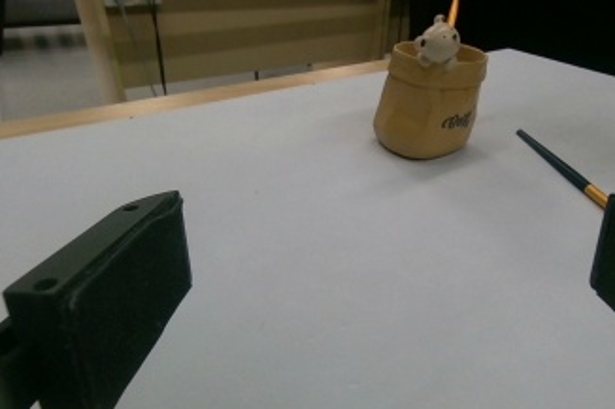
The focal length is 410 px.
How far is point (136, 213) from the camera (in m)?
0.079
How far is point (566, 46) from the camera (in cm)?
116.9
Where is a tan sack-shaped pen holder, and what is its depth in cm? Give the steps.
Location: (425, 112)
Opposite edges: (383, 89), (476, 110)
Span in pixels = √((476 − 383)² + (110 − 89)²) = 95 px
True span ≈ 7.6 cm
Depth = focal length × true span / span in pixels = 410 × 7.6 / 95 = 32.8 cm
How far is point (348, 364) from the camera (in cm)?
17.3
